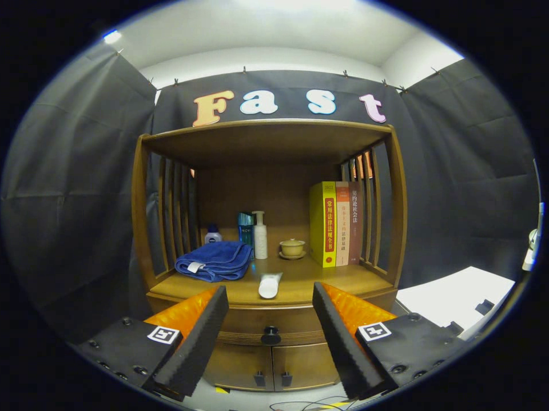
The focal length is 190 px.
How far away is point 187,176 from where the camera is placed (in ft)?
1.87

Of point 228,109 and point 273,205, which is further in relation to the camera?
point 228,109

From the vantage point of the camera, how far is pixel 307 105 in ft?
3.50

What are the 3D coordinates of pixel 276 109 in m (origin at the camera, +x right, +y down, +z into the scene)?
(0.016, -0.709, 1.052)

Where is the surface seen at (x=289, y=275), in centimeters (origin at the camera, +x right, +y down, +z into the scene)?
(3.8, 20.5, 44.4)

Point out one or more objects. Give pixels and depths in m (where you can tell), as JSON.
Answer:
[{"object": "white ceiling", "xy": [266, 34]}, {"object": "small lamp", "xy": [111, 36]}, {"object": "slat-sided wooden cabinet", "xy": [266, 143], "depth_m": 0.456}, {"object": "pale floor", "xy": [255, 400]}]

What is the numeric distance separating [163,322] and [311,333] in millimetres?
352

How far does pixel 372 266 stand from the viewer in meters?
0.42

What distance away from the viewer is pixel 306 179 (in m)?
0.68

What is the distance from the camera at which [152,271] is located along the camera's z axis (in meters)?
0.34

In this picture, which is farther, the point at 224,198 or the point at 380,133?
the point at 224,198

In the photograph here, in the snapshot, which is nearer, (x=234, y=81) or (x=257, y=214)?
(x=257, y=214)

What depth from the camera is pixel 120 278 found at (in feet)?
1.95

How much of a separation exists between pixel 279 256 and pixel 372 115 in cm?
128.4

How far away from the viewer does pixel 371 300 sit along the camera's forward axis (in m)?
0.30

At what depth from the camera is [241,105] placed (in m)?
1.04

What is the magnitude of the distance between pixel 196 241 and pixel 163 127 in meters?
0.98

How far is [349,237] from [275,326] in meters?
0.34
